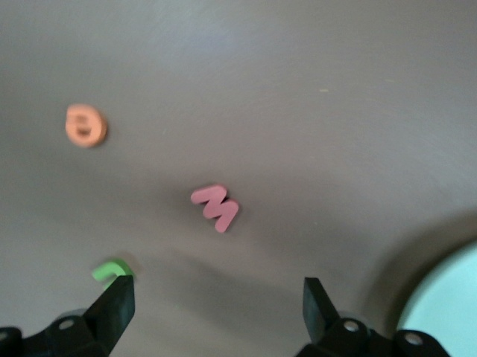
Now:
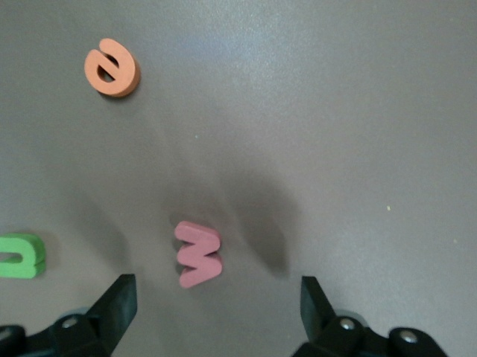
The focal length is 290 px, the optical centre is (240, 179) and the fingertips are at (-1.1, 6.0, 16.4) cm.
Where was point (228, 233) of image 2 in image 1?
[228, 180]
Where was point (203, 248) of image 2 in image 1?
[216, 199]
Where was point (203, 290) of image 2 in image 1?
[238, 227]
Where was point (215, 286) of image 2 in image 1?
[243, 219]
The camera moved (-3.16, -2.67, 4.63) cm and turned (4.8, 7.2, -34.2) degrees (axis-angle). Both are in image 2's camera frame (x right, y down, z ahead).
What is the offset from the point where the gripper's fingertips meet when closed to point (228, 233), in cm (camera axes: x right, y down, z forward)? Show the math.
Match in image 1: (228, 180)
Lens distortion: small
Without the rotation = (228, 180) rotated by (-4.8, -7.2, 34.2) degrees = (188, 185)
Parallax in y = 185 − 233 = -48 px
Pixels from centre = 185 − 179 = 6 px
Depth = (focal length × move down − pixels from centre × move ahead) ÷ parallax = (290 × (-2.67) − 6 × 4.63) ÷ (-48) = (-774.3 − 27.78) ÷ (-48) = -802.08 ÷ (-48) = 16.7 cm
Right of the camera = (x − centre x) × depth ÷ focal length = (228 − 240) × 16.7 ÷ 290 = -0.7 cm
Down from the camera = (y − centre y) × depth ÷ focal length = (233 − 179) × 16.7 ÷ 290 = 3.1 cm
Offset = (right, down, depth) − fingertips = (-0.7, 3.1, 16.7) − (-1.1, 6.0, 16.4) = (0.4, -2.9, 0.3) cm
Would closing now pinch that exact spot? no
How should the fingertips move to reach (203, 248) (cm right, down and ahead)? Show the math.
Match in image 1: (216, 199)
Lens distortion: small
Without the rotation = (216, 199) rotated by (-4.8, -7.2, 34.2) degrees = (166, 195)
Parallax in y = 195 − 248 = -53 px
Pixels from centre = 195 − 179 = 16 px
Depth = (focal length × move down − pixels from centre × move ahead) ÷ parallax = (290 × (-2.67) − 16 × 4.63) ÷ (-53) = (-774.3 − 74.08) ÷ (-53) = -848.38 ÷ (-53) = 16.0 cm
Right of the camera = (x − centre x) × depth ÷ focal length = (203 − 240) × 16.0 ÷ 290 = -2.0 cm
Down from the camera = (y − centre y) × depth ÷ focal length = (248 − 179) × 16.0 ÷ 290 = 3.8 cm
Offset = (right, down, depth) − fingertips = (-2.0, 3.8, 16.0) − (-1.1, 6.0, 16.4) = (-0.9, -2.2, -0.4) cm
Would closing now pinch that exact spot? no
